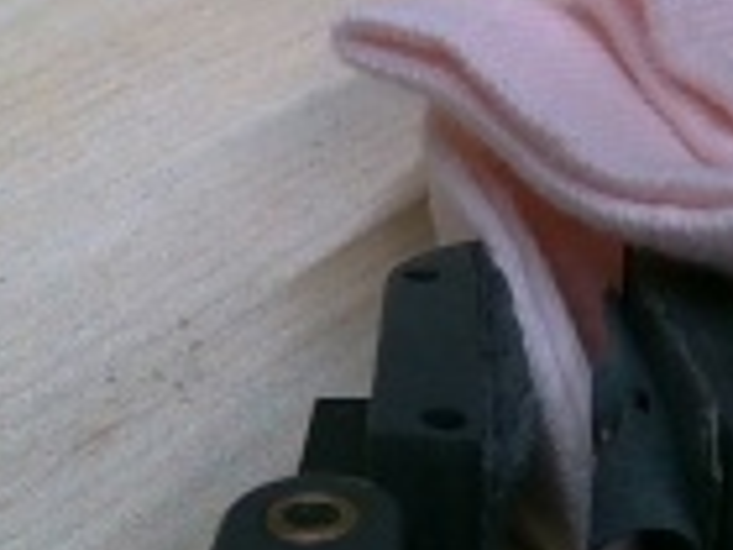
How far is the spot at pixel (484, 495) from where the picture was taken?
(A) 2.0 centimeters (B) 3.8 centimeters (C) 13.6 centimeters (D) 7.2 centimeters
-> D
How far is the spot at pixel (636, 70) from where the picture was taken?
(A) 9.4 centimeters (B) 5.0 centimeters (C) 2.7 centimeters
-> A
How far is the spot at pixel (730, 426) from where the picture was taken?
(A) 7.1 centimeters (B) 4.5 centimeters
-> A
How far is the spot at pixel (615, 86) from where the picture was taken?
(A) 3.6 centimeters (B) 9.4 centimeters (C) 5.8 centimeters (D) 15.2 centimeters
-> B
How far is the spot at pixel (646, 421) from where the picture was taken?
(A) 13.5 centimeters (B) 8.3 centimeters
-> B
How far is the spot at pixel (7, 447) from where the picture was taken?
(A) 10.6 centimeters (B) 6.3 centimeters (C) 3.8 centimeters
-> A
